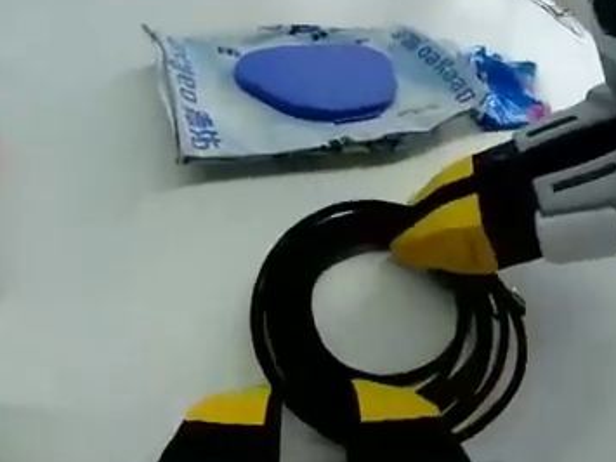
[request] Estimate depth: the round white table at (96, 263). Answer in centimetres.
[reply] 12.9 centimetres
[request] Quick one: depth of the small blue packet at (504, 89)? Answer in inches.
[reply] 11.6 inches
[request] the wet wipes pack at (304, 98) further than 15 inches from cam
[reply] no
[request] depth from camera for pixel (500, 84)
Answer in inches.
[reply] 11.5 inches
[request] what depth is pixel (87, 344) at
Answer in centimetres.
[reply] 11.3 centimetres
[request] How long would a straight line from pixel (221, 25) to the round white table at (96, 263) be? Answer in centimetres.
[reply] 20.0 centimetres
